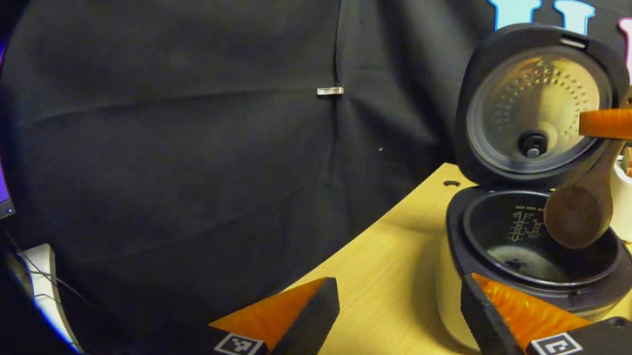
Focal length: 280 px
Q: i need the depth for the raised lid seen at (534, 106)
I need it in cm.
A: Approximately 25.6 cm.
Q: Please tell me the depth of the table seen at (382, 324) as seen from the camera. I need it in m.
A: 0.321 m or so.
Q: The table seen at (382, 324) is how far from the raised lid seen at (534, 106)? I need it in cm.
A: My estimate is 38.7 cm.
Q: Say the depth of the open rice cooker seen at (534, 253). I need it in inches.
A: About 12.5 in from the camera.
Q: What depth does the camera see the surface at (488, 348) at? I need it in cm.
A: 7.6 cm or so.
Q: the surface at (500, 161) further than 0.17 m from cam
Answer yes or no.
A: Yes.
